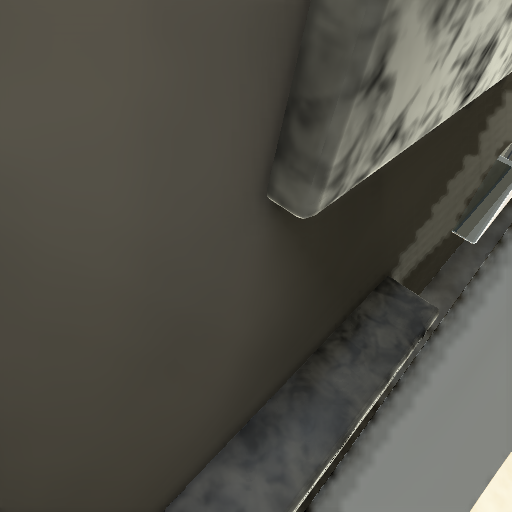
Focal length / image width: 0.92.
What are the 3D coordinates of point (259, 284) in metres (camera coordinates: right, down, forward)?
(0.002, 0.018, 0.291)

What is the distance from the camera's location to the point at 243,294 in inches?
10.99

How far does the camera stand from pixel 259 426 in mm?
506

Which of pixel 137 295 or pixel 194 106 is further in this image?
pixel 137 295

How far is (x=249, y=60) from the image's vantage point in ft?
0.520

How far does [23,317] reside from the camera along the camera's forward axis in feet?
0.471

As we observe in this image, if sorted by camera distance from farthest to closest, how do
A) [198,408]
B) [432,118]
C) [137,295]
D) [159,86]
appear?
[198,408]
[432,118]
[137,295]
[159,86]

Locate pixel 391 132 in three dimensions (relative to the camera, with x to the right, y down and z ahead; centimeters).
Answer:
(6.9, -6.3, 24.1)

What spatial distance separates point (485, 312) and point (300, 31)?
138 millimetres

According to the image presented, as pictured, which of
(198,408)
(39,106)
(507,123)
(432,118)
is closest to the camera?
(39,106)

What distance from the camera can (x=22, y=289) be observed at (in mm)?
137

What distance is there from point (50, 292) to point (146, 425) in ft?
0.514

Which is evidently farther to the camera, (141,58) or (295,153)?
(295,153)

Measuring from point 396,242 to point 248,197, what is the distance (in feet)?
1.408

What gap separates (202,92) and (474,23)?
0.580 ft

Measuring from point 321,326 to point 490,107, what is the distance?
34.2cm

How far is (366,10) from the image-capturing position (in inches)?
6.18

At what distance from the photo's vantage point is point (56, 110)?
11.2 centimetres

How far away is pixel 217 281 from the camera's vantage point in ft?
0.786

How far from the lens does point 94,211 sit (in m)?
0.142

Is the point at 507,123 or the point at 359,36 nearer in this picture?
the point at 359,36

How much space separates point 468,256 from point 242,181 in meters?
1.695

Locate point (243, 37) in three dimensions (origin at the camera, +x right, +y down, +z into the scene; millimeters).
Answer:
(-4, -69, 150)
